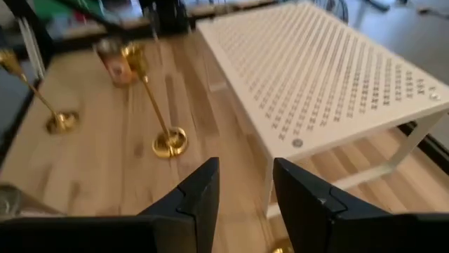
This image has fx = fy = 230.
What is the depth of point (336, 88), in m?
0.268
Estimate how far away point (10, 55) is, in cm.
36.6
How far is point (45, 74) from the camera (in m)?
0.613
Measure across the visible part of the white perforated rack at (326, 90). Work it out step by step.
Real size ~ 38.6 cm
Edges: (198, 26), (407, 153)
Size in pixels = sqrt((407 - 198)**2 + (153 - 26)**2) = 245 px
